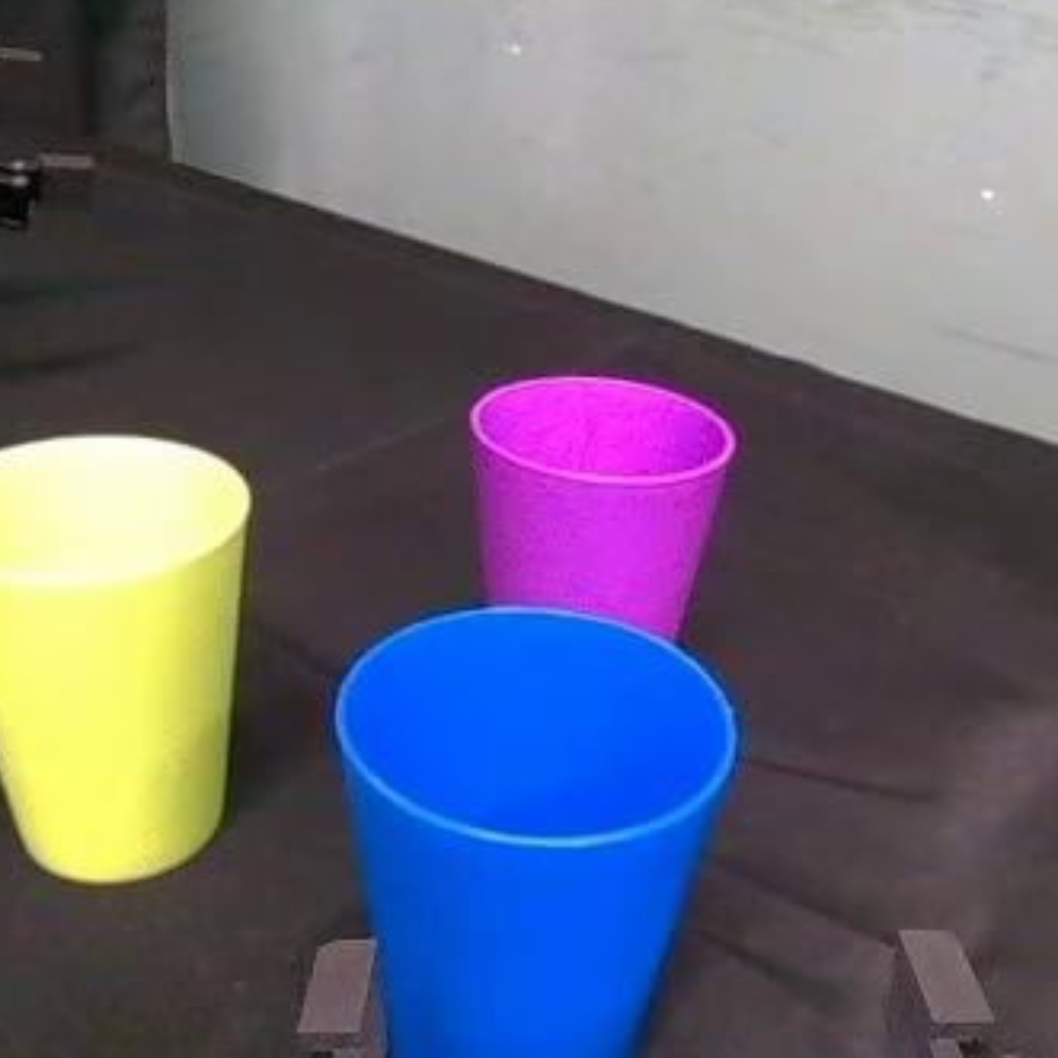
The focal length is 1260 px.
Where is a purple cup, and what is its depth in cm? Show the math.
Position in the image: (615, 532)
Endpoints: (478, 475), (710, 522)
Span in pixels = √((710 - 478)² + (522 - 475)²) = 237 px
True span ≈ 5.6 cm
Depth = focal length · true span / span in pixels = 1260 · 5.6 / 237 = 29.8 cm
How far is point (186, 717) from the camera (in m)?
0.254
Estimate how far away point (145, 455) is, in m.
0.275
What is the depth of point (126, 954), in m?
0.256
